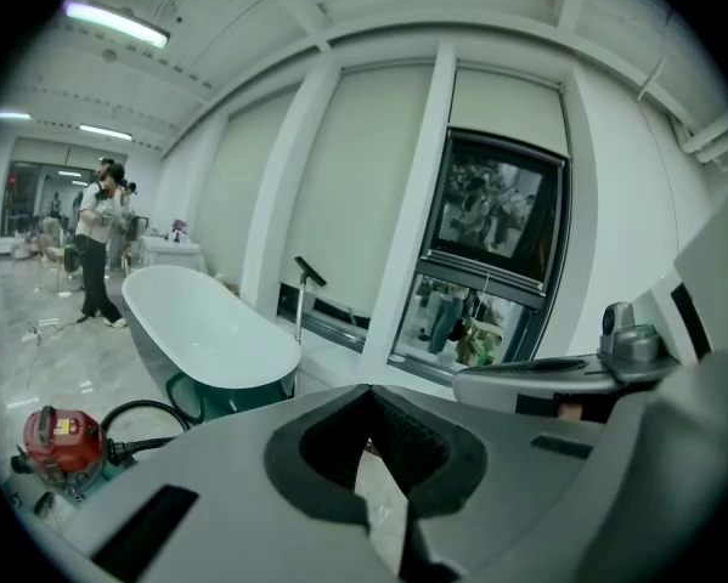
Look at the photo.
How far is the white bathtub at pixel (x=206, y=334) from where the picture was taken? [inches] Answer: about 41.6 in
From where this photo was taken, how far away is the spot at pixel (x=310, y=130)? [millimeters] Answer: about 1047 mm
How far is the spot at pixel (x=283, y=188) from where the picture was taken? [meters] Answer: about 1.066 m
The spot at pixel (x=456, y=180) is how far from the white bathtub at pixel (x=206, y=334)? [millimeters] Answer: about 1917 mm
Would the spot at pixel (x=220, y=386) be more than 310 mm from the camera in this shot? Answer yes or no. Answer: yes
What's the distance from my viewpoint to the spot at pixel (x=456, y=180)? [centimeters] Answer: about 90.0 cm
